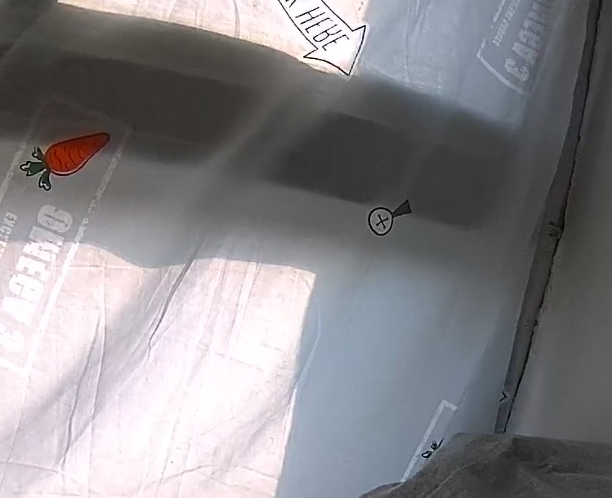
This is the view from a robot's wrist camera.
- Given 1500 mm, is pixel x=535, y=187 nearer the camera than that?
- Yep
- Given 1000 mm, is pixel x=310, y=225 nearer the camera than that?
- Yep
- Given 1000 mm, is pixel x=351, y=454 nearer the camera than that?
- Yep
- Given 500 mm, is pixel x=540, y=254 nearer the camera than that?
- Nope
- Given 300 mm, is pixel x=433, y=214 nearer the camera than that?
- Nope
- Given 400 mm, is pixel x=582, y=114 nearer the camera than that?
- Nope
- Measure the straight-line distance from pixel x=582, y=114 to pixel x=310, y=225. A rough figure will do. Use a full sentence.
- Measured in 3D, the distance from pixel x=582, y=114 to pixel x=310, y=225 is 368 mm.
